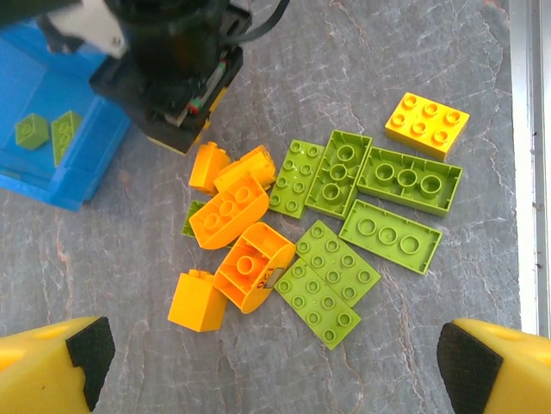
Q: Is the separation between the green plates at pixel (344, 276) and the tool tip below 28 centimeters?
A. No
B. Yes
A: B.
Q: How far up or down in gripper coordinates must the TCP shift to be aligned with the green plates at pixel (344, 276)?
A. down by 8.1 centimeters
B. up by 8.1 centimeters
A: A.
